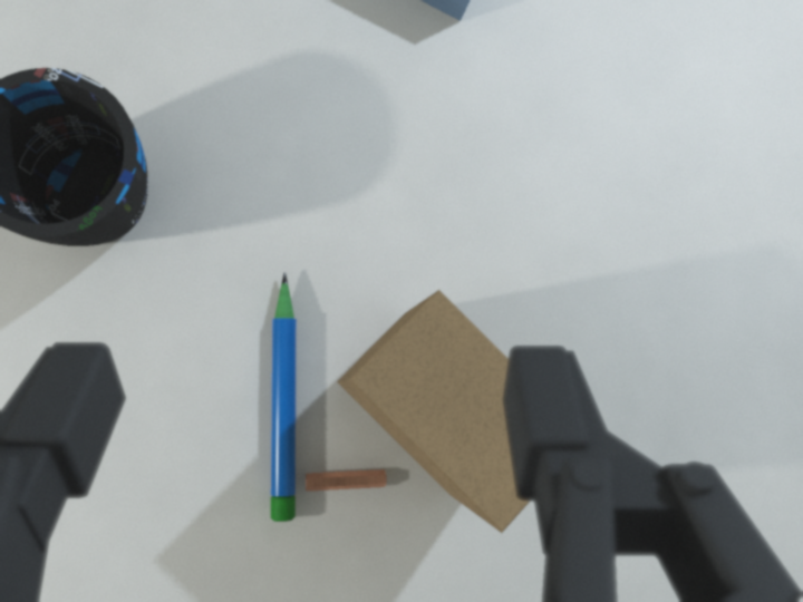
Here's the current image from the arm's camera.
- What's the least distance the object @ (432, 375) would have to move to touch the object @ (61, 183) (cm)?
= 10.4
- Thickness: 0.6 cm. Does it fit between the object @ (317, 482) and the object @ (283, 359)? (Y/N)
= N
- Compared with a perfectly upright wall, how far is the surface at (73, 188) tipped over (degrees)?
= 90
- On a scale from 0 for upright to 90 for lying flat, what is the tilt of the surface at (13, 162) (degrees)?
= 9
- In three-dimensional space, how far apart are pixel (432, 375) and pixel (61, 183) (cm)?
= 18.9
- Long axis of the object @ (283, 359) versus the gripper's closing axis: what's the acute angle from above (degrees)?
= 89
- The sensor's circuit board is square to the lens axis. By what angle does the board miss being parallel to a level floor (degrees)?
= 10
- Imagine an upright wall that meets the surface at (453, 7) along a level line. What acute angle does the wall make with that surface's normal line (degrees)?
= 90
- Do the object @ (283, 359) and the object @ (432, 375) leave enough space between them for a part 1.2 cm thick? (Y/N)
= Y
